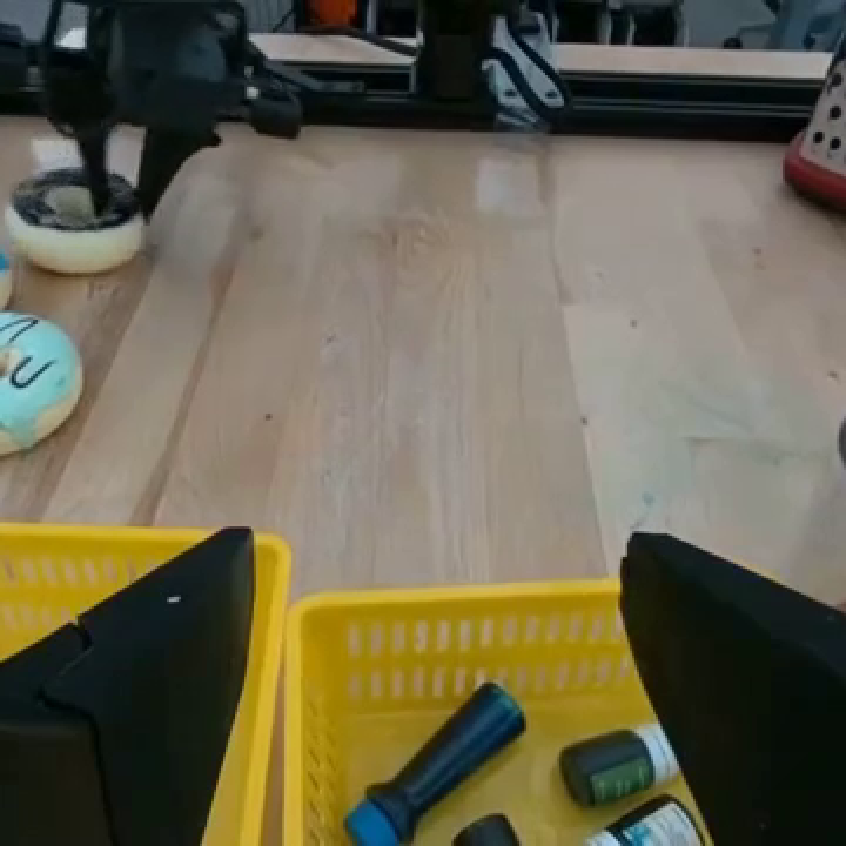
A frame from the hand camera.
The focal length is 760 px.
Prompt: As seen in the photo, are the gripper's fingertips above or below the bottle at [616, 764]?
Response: Above

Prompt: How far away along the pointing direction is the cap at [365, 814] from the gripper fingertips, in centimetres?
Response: Roughly 7.2 centimetres

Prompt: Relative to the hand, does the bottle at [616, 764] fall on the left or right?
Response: Right

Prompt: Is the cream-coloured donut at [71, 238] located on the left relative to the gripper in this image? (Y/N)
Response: Y

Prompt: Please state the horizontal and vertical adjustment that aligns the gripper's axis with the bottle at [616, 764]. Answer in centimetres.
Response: 6.7 centimetres right and 12.1 centimetres down

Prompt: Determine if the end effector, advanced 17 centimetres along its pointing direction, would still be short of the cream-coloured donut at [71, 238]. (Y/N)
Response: Y

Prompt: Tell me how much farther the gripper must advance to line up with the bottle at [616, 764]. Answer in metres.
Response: Roughly 0.085 metres

